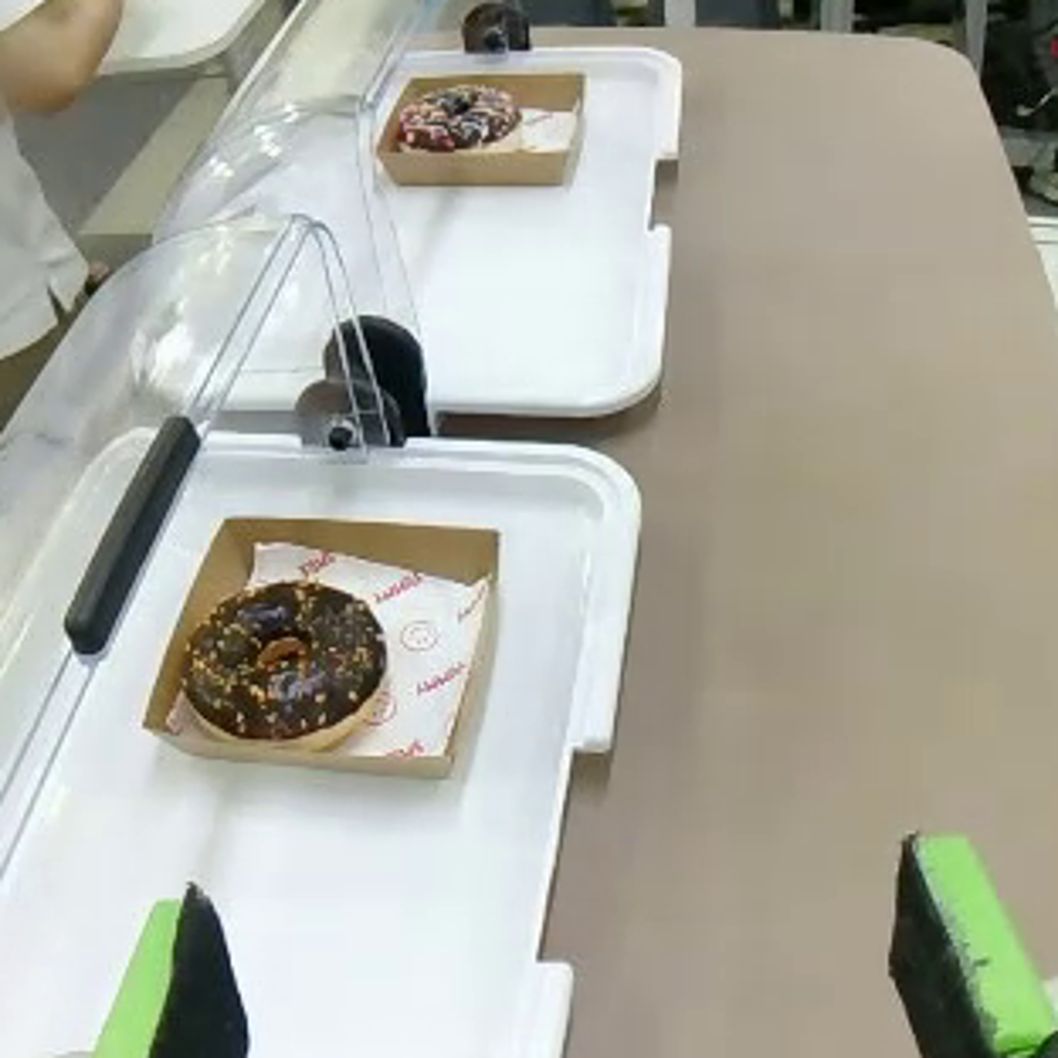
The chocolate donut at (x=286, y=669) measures 3.5 in across.
